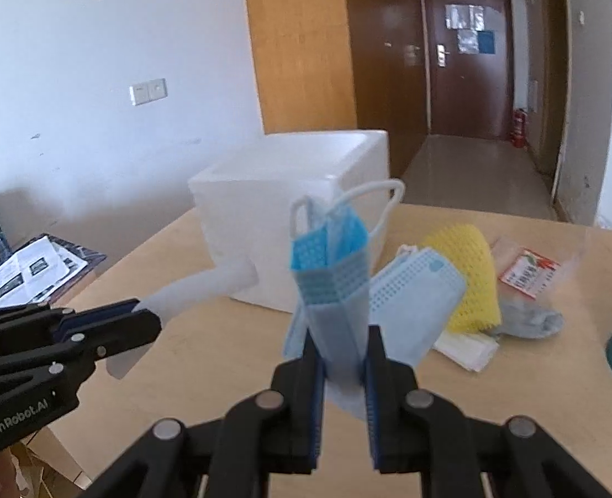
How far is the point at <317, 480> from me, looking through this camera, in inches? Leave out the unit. 8.1
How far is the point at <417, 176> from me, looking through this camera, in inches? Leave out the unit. 103.3
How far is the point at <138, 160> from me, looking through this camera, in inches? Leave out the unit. 47.1
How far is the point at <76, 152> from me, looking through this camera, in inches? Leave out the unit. 37.2
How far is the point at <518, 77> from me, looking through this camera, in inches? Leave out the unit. 111.5
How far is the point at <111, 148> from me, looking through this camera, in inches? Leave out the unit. 42.3
